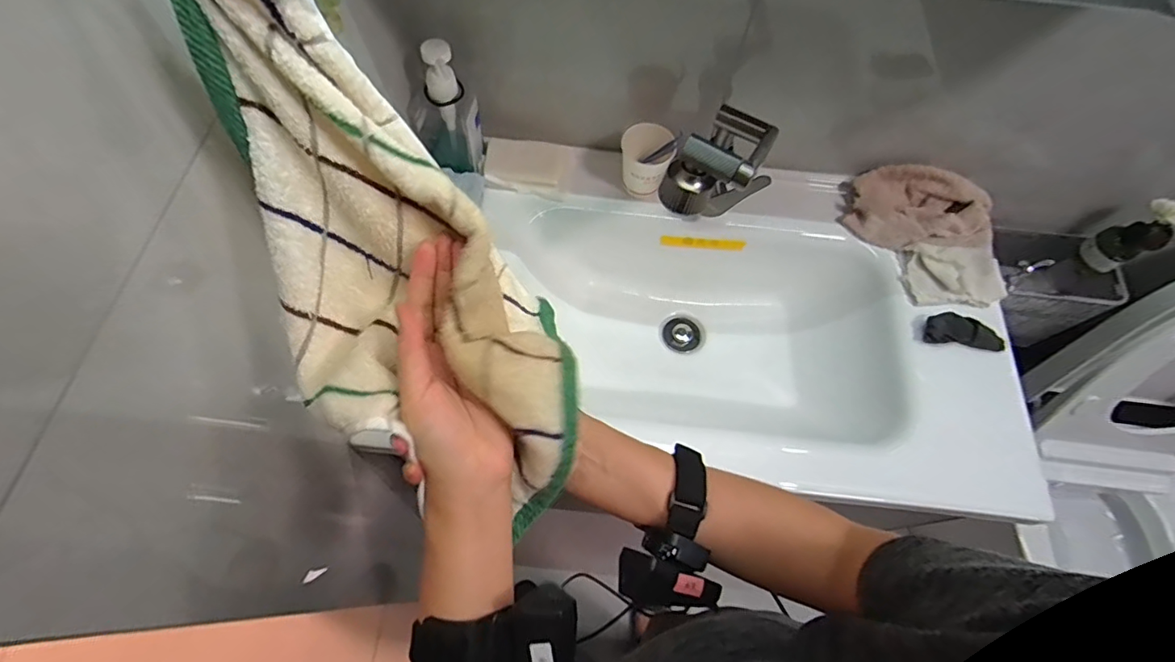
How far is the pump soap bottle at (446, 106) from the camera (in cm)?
68.9
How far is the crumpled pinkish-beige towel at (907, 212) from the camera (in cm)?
75.8
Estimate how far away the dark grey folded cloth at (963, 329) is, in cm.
69.3
